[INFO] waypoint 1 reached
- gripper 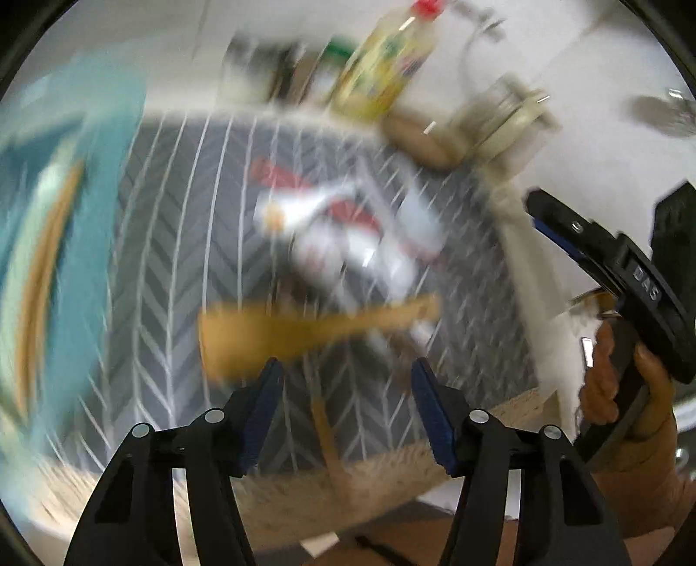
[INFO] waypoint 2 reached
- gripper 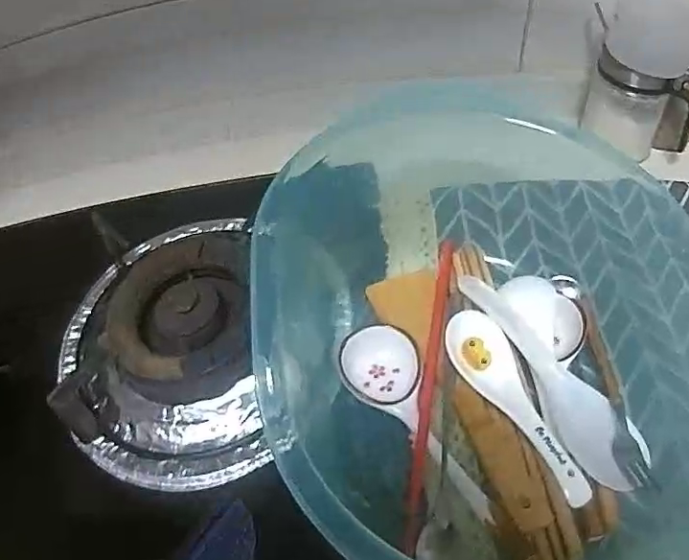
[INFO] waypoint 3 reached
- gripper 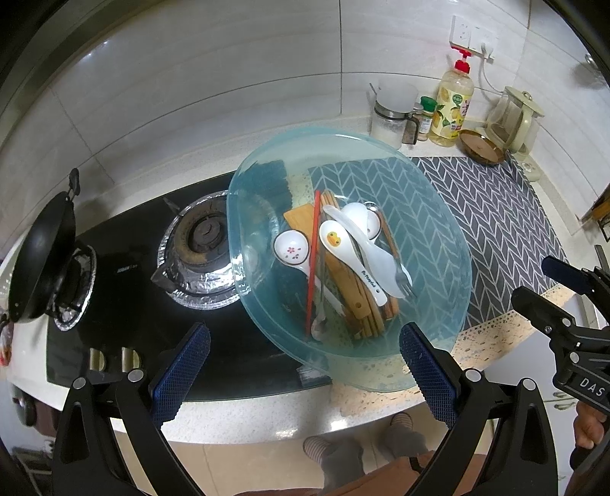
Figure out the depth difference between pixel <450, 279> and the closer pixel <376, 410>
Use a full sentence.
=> In this image, pixel <450, 279> is behind pixel <376, 410> by roughly 2.8 inches.
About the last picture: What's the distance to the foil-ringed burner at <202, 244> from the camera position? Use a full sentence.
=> The foil-ringed burner at <202, 244> has a depth from the camera of 13.0 inches.
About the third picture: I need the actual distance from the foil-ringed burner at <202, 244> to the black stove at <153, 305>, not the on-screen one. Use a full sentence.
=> The foil-ringed burner at <202, 244> and the black stove at <153, 305> are 5.4 inches apart.
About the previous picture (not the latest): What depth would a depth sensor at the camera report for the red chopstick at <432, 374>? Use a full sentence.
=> The distance from the camera to the red chopstick at <432, 374> is 13.6 inches.
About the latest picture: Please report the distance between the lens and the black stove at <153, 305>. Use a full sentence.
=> The range from the camera to the black stove at <153, 305> is 12.7 inches.
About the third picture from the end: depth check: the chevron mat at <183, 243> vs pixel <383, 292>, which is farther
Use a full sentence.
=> When the chevron mat at <183, 243> and pixel <383, 292> are compared by camera distance, the farther is pixel <383, 292>.
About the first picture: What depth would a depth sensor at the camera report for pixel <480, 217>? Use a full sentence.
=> The range from the camera to pixel <480, 217> is 14.3 inches.
